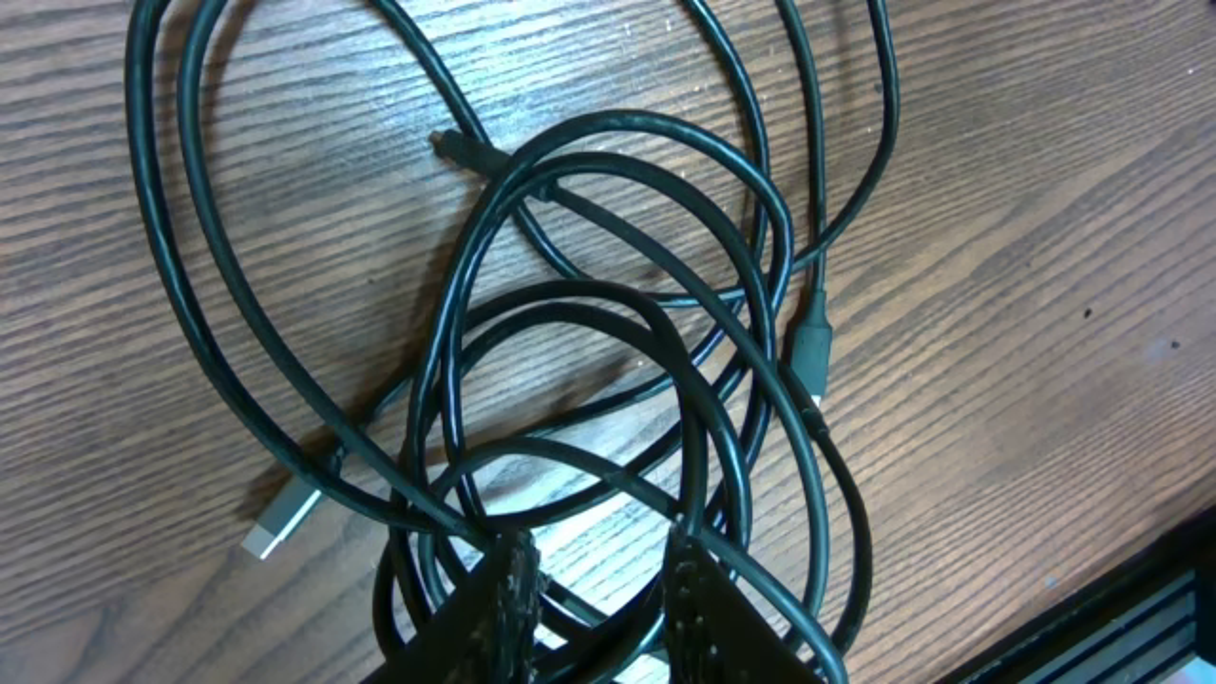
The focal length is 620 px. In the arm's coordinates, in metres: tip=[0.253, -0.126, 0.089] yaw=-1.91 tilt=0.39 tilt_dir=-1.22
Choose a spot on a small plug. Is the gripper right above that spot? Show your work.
Small plug: pixel (812, 329)
Spot straight below the gripper: (506, 386)
Offset right in the image ≈ 0.104 m
Offset up in the image ≈ 0.014 m
Image right, in the arm's axes = (cos(yaw), sin(yaw)) = (cos(-1.91), sin(-1.91)) = (-0.333, -0.943)
Image up, in the arm's axes = (-sin(yaw), cos(yaw)) = (0.943, -0.333)
Move = offset right × image right + offset up × image up = 0.104 × (-0.333, -0.943) + 0.014 × (0.943, -0.333) = (-0.021, -0.103) m
Goal = tip + move = (0.253, -0.126) + (-0.021, -0.103) = (0.232, -0.229) m
Length of the move = √((-0.021)² + (-0.103)²) = 0.105 m
Lined up (within 0.02 m)? 0.105 ≥ 0.02, so no
